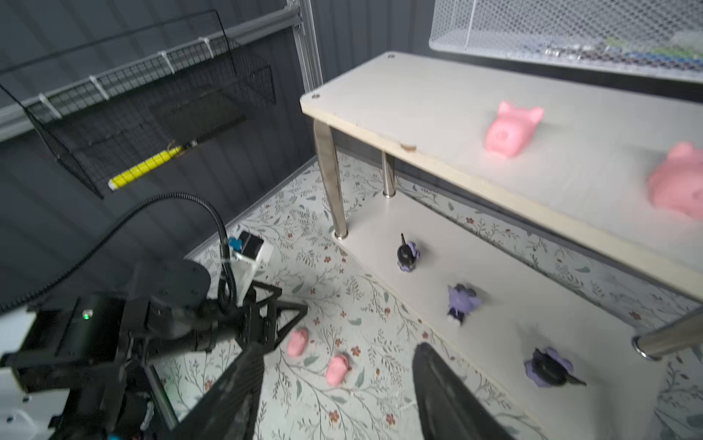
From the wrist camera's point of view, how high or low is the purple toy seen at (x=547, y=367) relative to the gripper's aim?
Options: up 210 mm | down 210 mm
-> down 210 mm
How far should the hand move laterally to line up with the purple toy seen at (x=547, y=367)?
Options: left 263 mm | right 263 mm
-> right 263 mm
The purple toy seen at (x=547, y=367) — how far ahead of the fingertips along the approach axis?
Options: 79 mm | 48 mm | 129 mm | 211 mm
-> 129 mm
